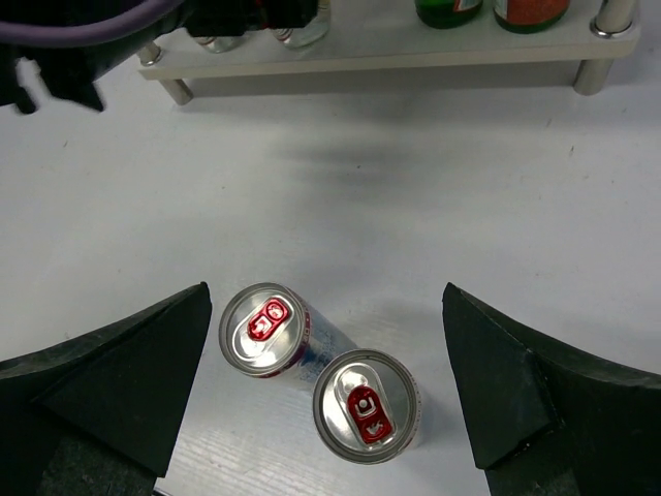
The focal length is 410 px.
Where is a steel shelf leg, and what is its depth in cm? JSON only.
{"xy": [614, 20], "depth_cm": 31.0}
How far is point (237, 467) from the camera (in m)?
0.322
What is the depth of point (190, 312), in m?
0.132
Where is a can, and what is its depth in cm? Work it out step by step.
Position in the image: (366, 397)
Opposite edges: (367, 349), (367, 463)
Apparent span = 463 − 349 = 114 px
True span ≈ 5.0 cm
Distance from the camera = focal length × true span / apparent span = 410 × 5.0 / 114 = 18.0 cm
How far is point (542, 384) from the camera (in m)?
0.074
